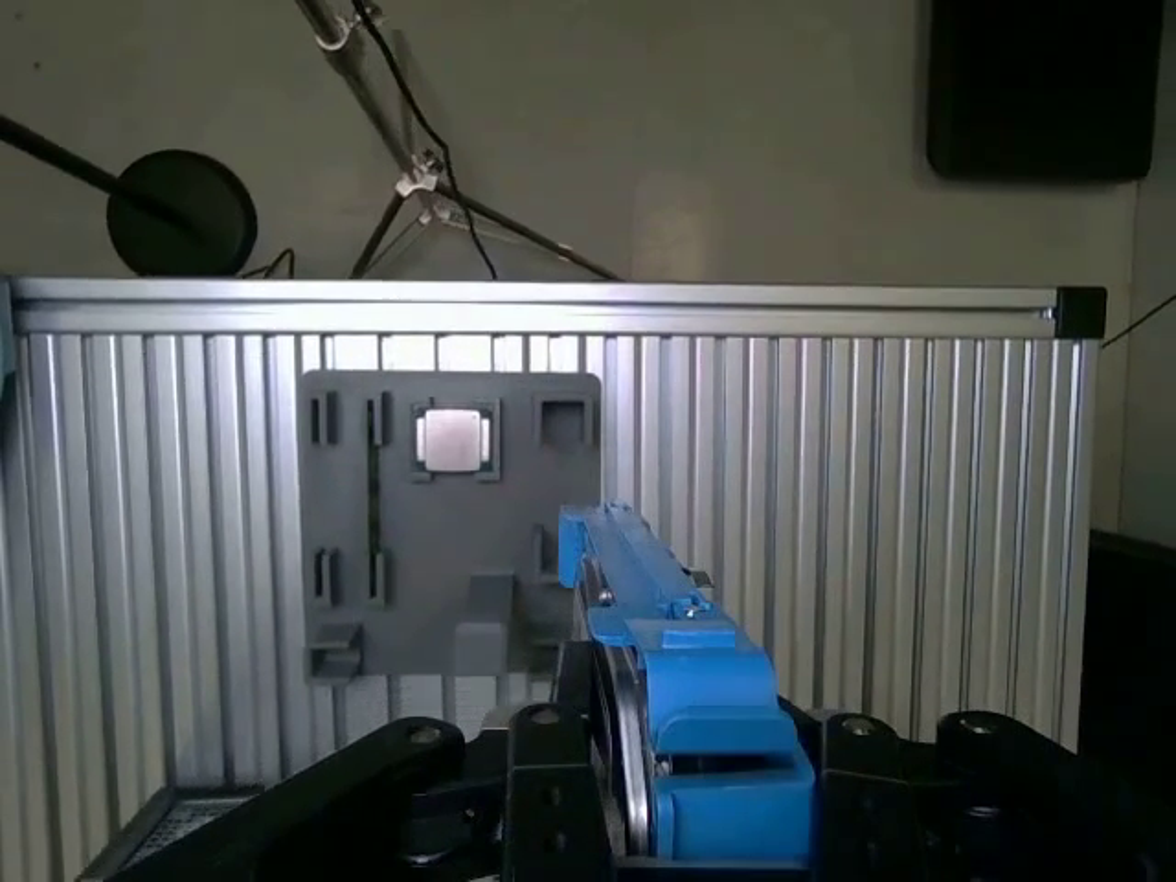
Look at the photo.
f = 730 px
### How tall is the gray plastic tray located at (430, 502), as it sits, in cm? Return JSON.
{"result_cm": 14.8}

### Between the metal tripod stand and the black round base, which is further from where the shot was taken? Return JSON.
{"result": "black round base"}

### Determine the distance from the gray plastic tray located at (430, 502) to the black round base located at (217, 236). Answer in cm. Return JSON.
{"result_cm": 99.6}

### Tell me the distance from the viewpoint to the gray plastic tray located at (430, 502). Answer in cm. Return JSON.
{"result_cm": 51.2}

